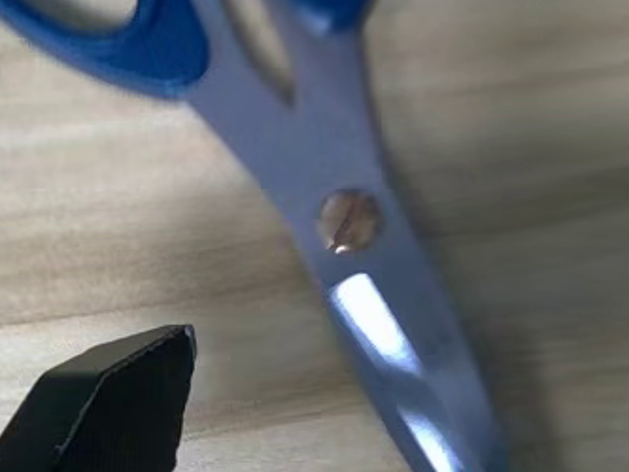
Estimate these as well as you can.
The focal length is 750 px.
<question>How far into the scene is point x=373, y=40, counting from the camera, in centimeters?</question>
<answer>13.0</answer>
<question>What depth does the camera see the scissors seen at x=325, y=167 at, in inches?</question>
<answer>4.9</answer>
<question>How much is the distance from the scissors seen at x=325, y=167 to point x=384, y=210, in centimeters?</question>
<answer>1.2</answer>
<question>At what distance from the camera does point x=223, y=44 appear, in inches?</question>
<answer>5.0</answer>
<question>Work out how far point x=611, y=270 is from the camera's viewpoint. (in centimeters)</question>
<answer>12.4</answer>
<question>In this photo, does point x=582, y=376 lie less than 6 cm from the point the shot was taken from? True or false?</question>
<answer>false</answer>
